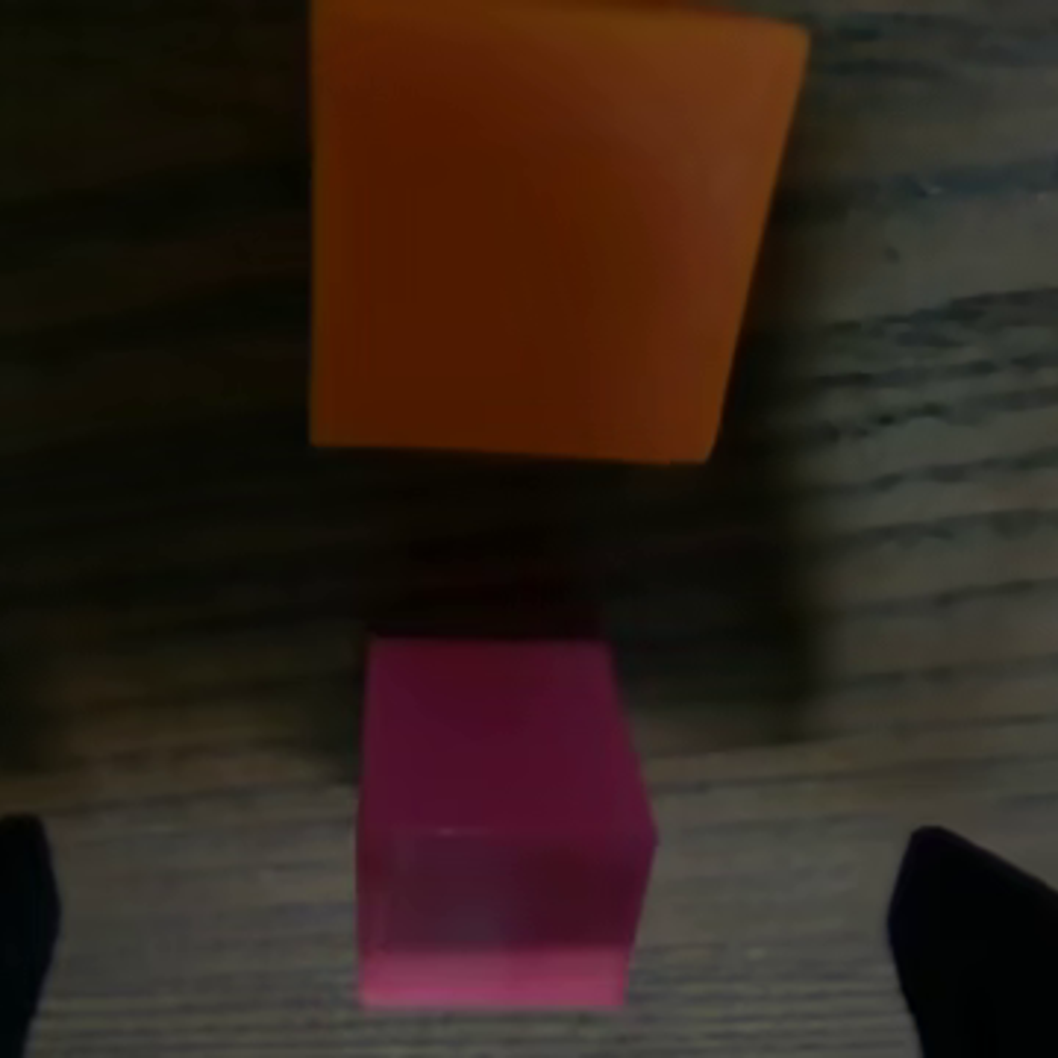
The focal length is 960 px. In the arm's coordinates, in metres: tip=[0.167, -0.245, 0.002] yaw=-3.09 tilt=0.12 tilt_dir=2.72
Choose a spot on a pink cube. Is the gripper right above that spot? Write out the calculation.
Pink cube: pixel (504, 824)
Going straight down, the gripper lands at: (463, 883)
Offset right in the picture ≈ 0.004 m
Offset up in the picture ≈ 0.017 m
Picture right, in the arm's axes = (cos(yaw), sin(yaw)) = (cos(-3.09), sin(-3.09)) = (-0.999, -0.052)
Picture up, in the arm's axes = (-sin(yaw), cos(yaw)) = (0.052, -0.999)
Move = offset right * picture right + offset up * picture up = 0.004 * (-0.999, -0.052) + 0.017 * (0.052, -0.999) = (-0.003, -0.017) m
New position = tip + move = (0.167, -0.245) + (-0.003, -0.017) = (0.164, -0.262) m
Length of the move = sqrt((-0.003)^2 + (-0.017)^2) = 0.017 m
Lined up (within 0.02 m)? 0.017 < 0.02, so yes
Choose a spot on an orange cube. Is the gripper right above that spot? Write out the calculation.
Orange cube: pixel (551, 227)
Going straight down, the gripper lands at: (463, 883)
Offset right in the picture ≈ 0.006 m
Offset up in the picture ≈ 0.067 m
Picture right, in the arm's axes = (cos(yaw), sin(yaw)) = (cos(-3.09), sin(-3.09)) = (-0.999, -0.052)
Picture up, in the arm's axes = (-sin(yaw), cos(yaw)) = (0.052, -0.999)
Move = offset right * picture right + offset up * picture up = 0.006 * (-0.999, -0.052) + 0.067 * (0.052, -0.999) = (-0.003, -0.067) m
New position = tip + move = (0.167, -0.245) + (-0.003, -0.067) = (0.164, -0.312) m
Length of the move = sqrt((-0.003)^2 + (-0.067)^2) = 0.067 m
Lined up (within 0.02 m)? 0.067 >= 0.02, so no
